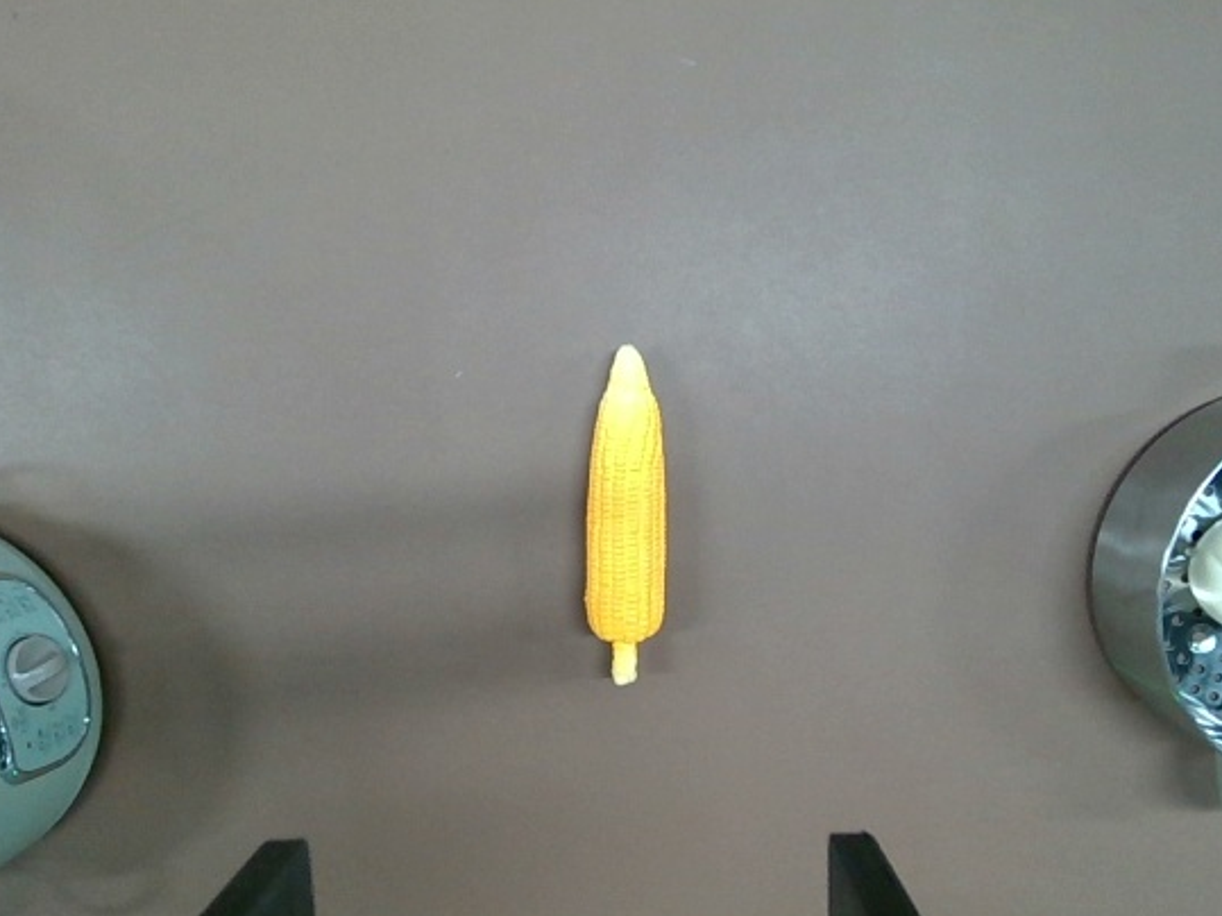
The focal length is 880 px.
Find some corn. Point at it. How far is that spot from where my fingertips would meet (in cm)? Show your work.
Where the fingertips would meet: at (573, 846), depth ≈ 16.4 cm
Corn: at (629, 461), depth ≈ 51.2 cm
Forward = object depth − fingertip depth = 51.2 − 16.4 = 34.8 cm
Right of the fingertips ≈ 0.9 cm
Down from the fingertips ≈ -9.8 cm
Total distance = √(forward² + right² + down²) = √(34.8² + 0.9² + (-9.8)²) = 36.2 cm
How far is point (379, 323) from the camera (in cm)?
54.6
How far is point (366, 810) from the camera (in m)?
0.60
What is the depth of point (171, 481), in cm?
56.5
